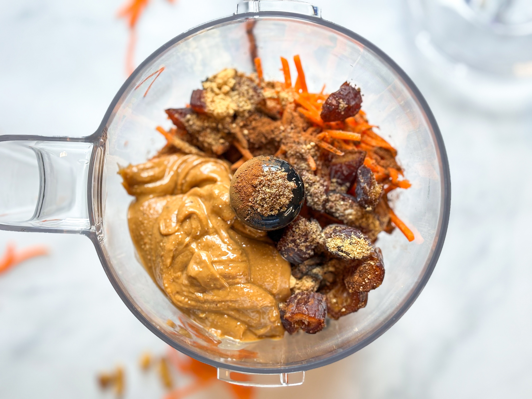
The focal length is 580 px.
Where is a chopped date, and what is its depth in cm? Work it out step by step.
Position in the image: (346, 242)
Opposite edges: (322, 232), (372, 251)
Apparent size = √((372 − 322)² + (251 − 232)²) = 53 px
Physical size ≈ 1.8 cm
Distance = focal length × physical size ÷ apparent size = 580 × 1.8 ÷ 53 = 19.7 cm
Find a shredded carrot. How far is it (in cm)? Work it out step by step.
Position in the image: (179, 142)
Opposite edges: (155, 129), (204, 155)
Apparent size = √((204 − 155)² + (155 − 129)²) = 55 px
Physical size ≈ 2.1 cm
Distance = focal length × physical size ÷ apparent size = 580 × 2.1 ÷ 55 = 22.1 cm
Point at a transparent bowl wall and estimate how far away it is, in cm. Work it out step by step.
Position in the image: (320, 68)
Opposite edges: (179, 36), (387, 326)
Apparent size = √((387 − 179)² + (326 − 36)²) = 357 px
Physical size ≈ 13.4 cm
Distance = focal length × physical size ÷ apparent size = 580 × 13.4 ÷ 357 = 21.8 cm
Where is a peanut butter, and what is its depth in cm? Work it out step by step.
Position in the image: (204, 246)
Opposite edges: (145, 163), (270, 335)
Apparent size = √((270 − 145)² + (335 − 163)²) = 213 px
Physical size ≈ 7.5 cm
Distance = focal length × physical size ÷ apparent size = 580 × 7.5 ÷ 213 = 20.4 cm
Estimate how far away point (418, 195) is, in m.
0.218
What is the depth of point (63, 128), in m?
0.267
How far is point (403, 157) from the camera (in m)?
0.221
